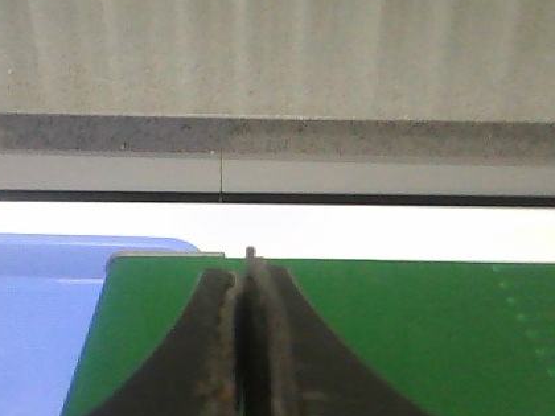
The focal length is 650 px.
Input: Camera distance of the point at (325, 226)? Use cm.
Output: 60.1
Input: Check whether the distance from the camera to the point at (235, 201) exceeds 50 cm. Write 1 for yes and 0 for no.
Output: 1
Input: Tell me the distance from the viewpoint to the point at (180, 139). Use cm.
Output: 58.9
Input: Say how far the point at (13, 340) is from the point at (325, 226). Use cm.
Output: 28.2
